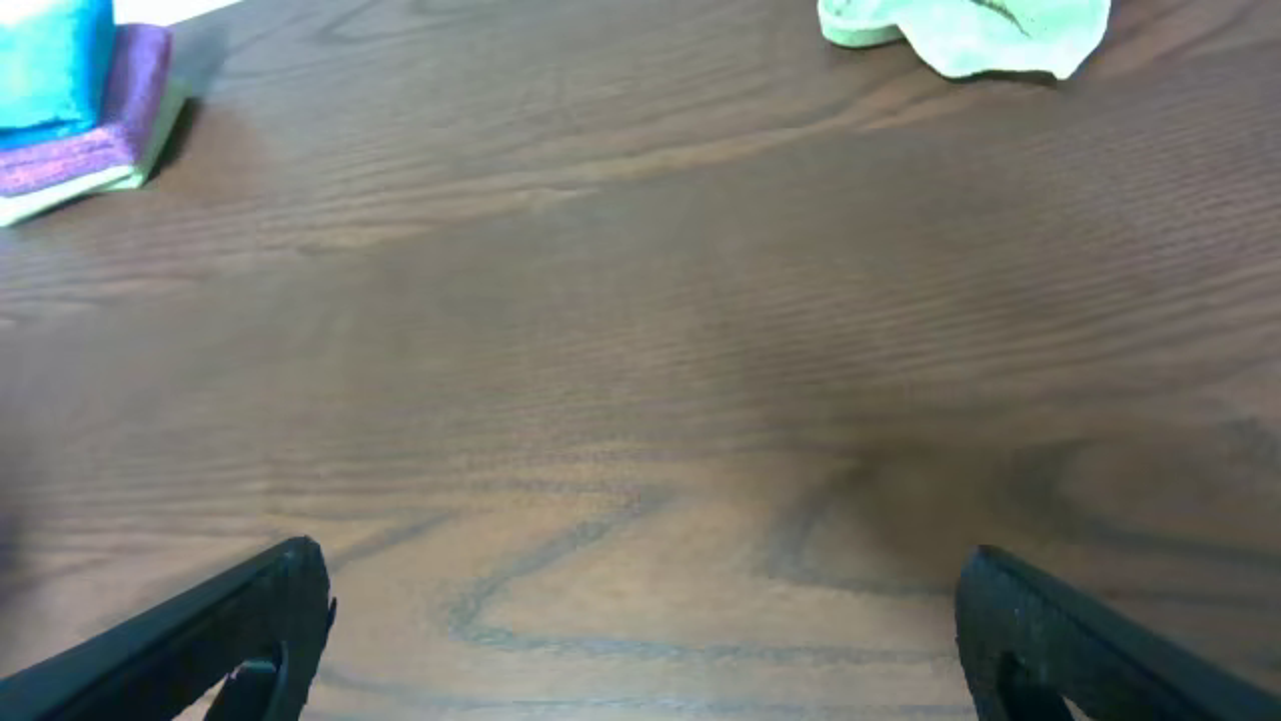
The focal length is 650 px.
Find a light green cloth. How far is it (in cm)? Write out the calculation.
Position in the image: (971, 37)
Endpoints: (829, 40), (1099, 40)
Span in pixels = 1099 - 829 = 270 px
Physical span ≈ 12.9 cm
Depth = focal length × physical span / span in pixels = 650 × 12.9 / 270 = 31.1 cm
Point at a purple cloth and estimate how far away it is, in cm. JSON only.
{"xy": [37, 167], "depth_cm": 48.1}
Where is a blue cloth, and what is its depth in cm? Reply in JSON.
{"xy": [51, 39], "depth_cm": 46.4}
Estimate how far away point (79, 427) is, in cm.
39.4
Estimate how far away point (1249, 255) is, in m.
0.26
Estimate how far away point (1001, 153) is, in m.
0.31
